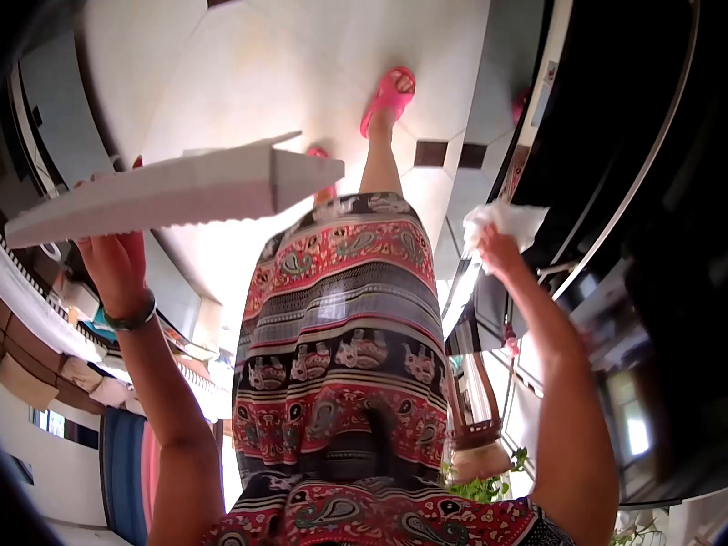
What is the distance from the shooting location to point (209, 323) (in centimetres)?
126.5

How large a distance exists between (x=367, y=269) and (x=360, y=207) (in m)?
0.146

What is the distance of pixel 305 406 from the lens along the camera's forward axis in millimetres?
375

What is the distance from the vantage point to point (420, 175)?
2.792 feet

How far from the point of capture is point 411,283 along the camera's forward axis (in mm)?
423

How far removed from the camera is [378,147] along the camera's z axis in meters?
0.631

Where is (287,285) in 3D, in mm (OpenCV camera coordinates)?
(-130, 21, 466)

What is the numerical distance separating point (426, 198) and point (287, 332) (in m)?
0.650

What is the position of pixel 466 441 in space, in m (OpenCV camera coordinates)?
(0.438, 0.759, 1.023)

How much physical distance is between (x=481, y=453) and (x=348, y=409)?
1.031m

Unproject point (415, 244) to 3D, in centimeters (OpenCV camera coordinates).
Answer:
(8.7, -4.8, 46.4)

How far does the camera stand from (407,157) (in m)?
0.809

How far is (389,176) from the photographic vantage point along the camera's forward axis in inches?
22.93

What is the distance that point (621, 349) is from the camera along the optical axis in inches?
70.48

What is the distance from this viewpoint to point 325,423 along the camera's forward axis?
34.1 cm

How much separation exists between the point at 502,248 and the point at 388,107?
0.442 metres

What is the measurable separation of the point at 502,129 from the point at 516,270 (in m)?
0.474
